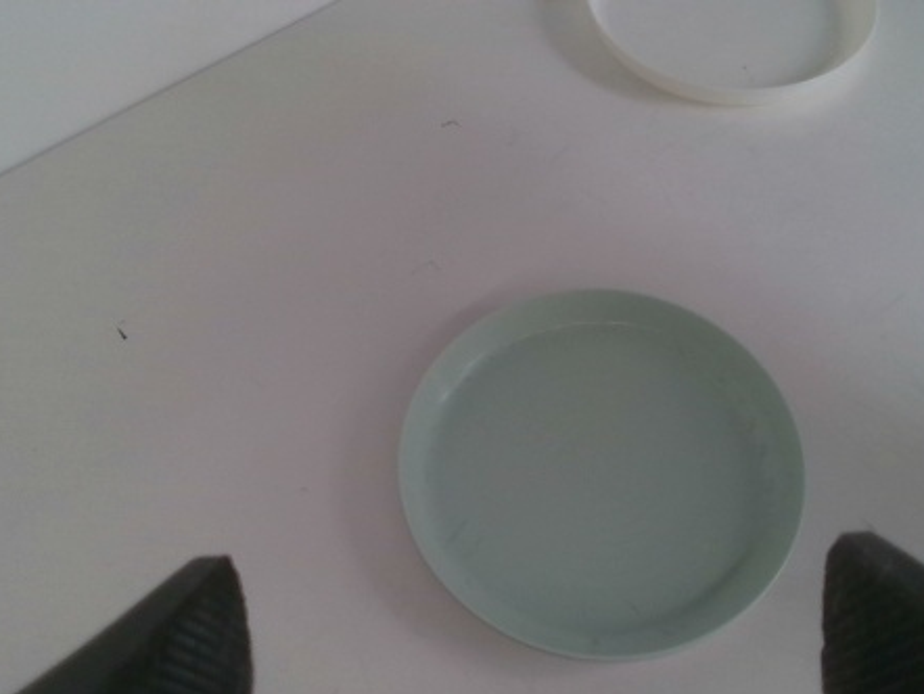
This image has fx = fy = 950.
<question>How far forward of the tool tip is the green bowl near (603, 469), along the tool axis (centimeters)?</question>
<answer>31.8 centimetres</answer>
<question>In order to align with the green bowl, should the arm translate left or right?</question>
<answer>right</answer>
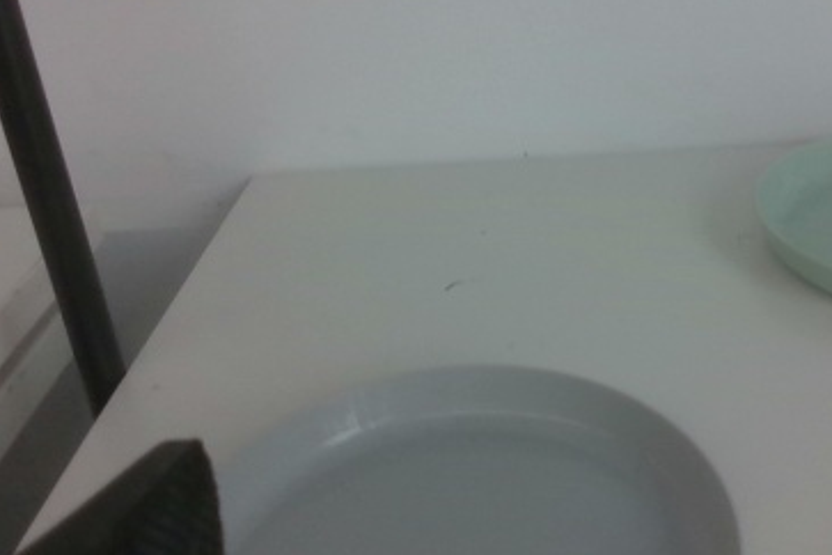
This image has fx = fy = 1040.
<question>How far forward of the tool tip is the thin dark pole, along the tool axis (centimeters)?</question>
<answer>33.5 centimetres</answer>
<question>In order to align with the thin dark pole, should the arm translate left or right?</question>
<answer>left</answer>
